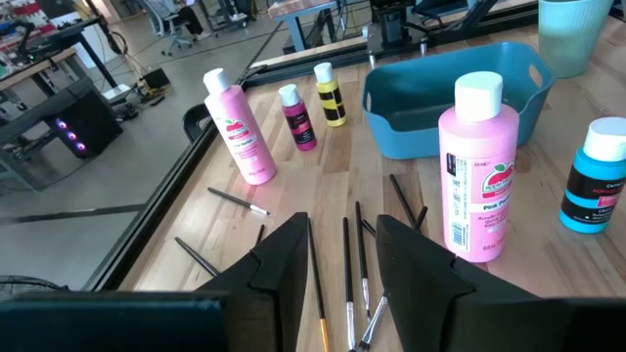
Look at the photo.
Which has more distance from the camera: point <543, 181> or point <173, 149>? point <173, 149>
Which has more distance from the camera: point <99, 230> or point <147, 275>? point <99, 230>
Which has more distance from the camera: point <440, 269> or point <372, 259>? point <372, 259>
